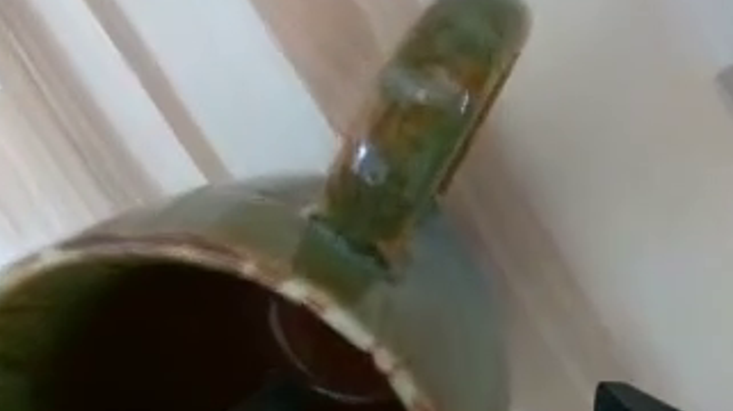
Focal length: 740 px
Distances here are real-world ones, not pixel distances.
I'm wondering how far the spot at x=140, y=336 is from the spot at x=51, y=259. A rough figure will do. ~48 mm.
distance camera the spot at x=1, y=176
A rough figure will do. ~205 mm.
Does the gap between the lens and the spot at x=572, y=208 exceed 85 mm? Yes.
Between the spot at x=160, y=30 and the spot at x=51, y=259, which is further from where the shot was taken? The spot at x=160, y=30.
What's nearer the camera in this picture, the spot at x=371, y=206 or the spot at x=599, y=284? The spot at x=371, y=206.
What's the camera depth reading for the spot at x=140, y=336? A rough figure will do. ~142 mm.
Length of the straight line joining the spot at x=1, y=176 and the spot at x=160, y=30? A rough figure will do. ~66 mm.
